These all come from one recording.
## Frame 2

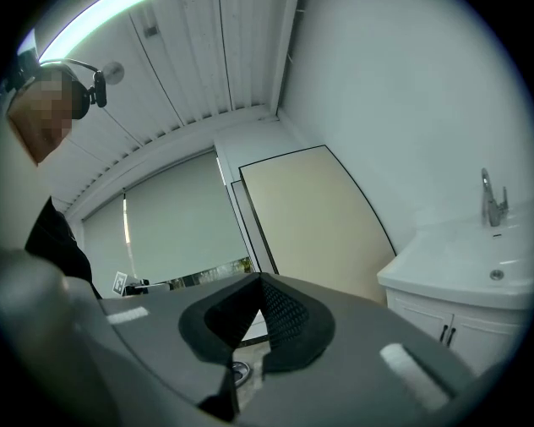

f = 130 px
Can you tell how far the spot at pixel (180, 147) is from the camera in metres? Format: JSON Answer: {"value_m": 1.510}
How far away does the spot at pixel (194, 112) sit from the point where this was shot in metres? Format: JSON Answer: {"value_m": 1.300}
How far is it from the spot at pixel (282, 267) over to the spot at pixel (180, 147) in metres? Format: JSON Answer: {"value_m": 2.015}
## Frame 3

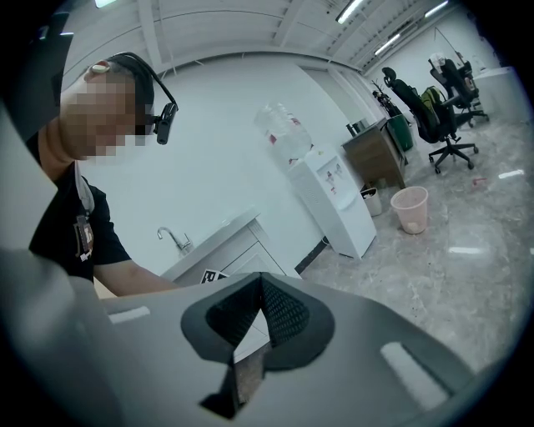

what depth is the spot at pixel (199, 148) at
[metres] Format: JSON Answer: {"value_m": 0.943}
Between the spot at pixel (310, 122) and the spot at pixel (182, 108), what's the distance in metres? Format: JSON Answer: {"value_m": 1.465}
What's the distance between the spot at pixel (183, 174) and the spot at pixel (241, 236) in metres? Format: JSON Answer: {"value_m": 0.777}
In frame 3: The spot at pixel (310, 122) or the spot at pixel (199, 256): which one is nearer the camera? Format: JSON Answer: {"value": "spot at pixel (199, 256)"}
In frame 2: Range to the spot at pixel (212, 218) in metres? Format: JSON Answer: {"value_m": 1.544}
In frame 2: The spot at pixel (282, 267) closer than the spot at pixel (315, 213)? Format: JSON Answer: {"value": true}
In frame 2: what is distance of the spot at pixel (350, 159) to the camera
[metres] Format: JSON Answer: {"value_m": 0.968}
